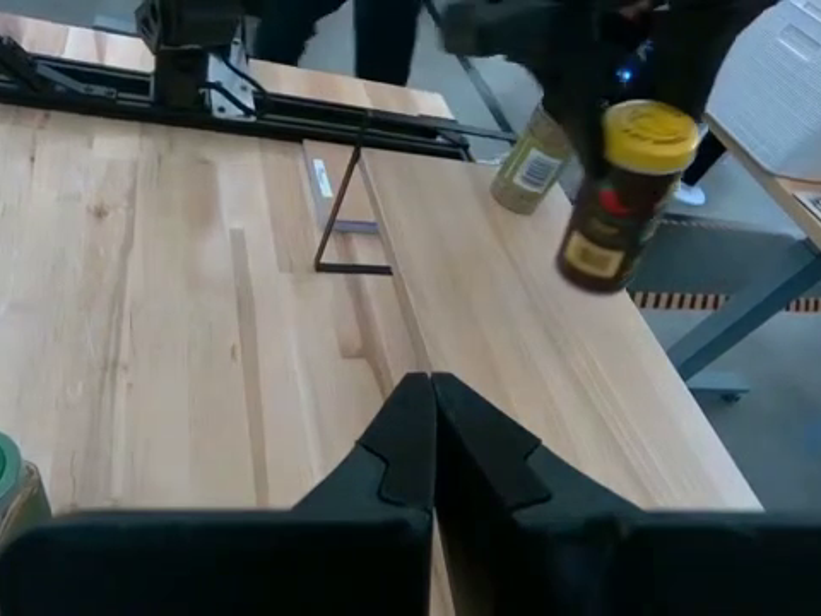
Figure out the length of the amber jar located at (650, 134). No need to be exact. Don't use digits. -> One hundred twelve millimetres.
Tell me if the amber jar located at (650, 134) would slide into a 30 millimetres opening without touching the sides. Reply YES or NO. -> NO.
What's the z-distance of the amber jar located at (650, 134) from the camera? No need to be exact. Don't use digits. -> Two hundred eighty-five millimetres.
Camera distance of the plank located at (553, 348)? No need to be exact. Don't use digits. -> Three hundred seventy-six millimetres.
